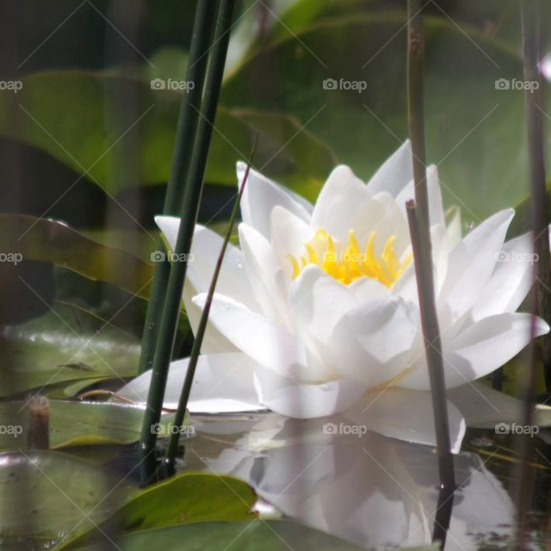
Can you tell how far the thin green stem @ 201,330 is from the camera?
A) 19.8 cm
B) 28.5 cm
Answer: B)
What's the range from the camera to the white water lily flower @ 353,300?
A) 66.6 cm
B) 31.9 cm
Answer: B)
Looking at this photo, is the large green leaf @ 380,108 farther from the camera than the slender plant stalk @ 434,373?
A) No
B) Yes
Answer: B)
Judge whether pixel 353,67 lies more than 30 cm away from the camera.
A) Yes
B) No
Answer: A)
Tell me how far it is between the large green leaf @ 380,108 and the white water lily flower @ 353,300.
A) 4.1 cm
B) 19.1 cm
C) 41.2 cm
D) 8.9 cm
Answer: B)
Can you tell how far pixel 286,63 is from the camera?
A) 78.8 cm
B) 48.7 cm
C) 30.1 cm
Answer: B)
